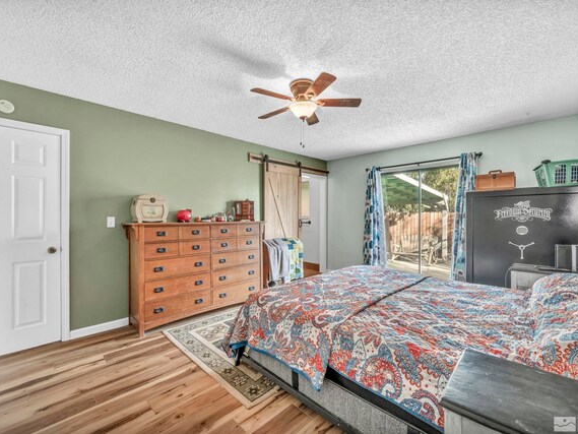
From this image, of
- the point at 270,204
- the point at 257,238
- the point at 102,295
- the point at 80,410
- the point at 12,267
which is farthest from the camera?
the point at 270,204

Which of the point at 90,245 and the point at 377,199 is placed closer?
the point at 90,245

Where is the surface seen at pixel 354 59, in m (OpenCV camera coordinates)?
(0.50, -1.22, 2.09)

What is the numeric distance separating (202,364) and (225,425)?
0.75m

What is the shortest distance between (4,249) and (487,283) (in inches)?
191

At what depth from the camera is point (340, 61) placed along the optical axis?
211 cm

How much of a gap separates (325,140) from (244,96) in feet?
6.18

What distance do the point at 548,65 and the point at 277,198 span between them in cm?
364

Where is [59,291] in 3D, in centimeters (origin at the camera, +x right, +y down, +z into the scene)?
(-232, 75, 276)

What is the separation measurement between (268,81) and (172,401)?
2624mm

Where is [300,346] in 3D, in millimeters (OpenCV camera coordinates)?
(71, 809, 1701)

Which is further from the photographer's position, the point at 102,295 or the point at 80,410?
the point at 102,295

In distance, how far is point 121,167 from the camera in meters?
3.17

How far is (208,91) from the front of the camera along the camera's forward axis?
2.66 m

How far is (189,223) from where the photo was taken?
128 inches

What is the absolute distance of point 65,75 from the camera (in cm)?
238

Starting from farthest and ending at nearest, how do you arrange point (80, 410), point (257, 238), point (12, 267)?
point (257, 238) > point (12, 267) > point (80, 410)

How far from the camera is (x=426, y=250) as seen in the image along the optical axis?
4755 millimetres

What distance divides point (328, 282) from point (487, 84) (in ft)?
7.55

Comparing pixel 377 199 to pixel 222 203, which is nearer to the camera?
pixel 222 203

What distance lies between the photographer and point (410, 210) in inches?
192

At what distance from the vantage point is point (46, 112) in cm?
270

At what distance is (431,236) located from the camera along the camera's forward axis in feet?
15.4
